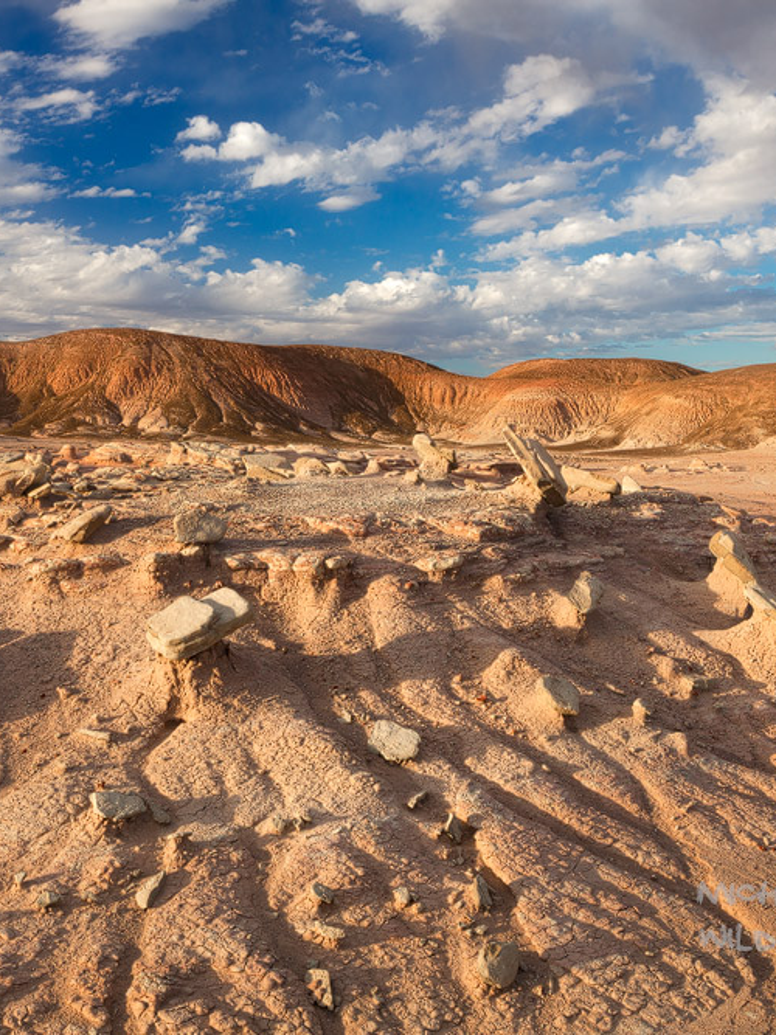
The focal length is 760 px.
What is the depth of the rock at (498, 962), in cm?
380.9
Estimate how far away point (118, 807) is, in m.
4.711
